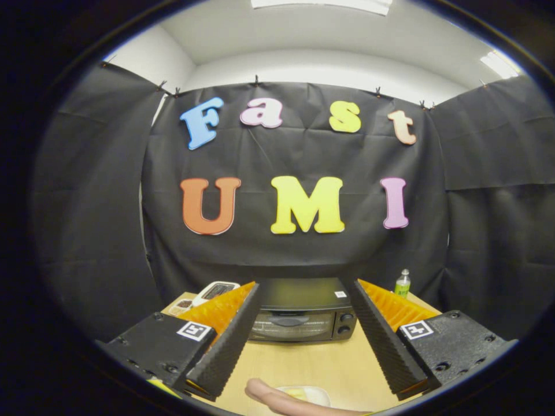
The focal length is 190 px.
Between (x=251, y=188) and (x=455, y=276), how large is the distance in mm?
1298

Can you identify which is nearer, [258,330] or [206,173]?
[258,330]

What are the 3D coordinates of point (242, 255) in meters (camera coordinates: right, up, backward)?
(-0.166, -0.245, -0.842)

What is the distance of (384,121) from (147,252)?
1.67m

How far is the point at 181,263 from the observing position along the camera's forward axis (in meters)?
0.83

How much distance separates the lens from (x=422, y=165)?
875 millimetres

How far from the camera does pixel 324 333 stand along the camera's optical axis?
414mm

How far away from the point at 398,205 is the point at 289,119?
809mm

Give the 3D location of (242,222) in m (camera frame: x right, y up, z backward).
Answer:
(-0.165, -0.074, -0.875)

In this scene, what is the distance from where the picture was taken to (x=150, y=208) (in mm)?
848

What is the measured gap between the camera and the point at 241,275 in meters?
0.82

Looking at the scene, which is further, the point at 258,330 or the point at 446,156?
the point at 446,156

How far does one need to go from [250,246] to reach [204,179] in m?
0.44

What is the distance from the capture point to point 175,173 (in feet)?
3.00

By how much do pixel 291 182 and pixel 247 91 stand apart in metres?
0.81

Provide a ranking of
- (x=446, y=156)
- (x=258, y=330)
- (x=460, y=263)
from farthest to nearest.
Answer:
(x=446, y=156) → (x=460, y=263) → (x=258, y=330)

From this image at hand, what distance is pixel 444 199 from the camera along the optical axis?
0.81m

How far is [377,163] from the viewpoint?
911 millimetres

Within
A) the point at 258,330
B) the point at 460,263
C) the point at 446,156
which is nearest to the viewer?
the point at 258,330

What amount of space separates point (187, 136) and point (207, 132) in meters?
0.14

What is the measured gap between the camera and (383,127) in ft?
3.10

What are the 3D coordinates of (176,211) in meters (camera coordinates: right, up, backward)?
(-0.526, -0.013, -0.878)
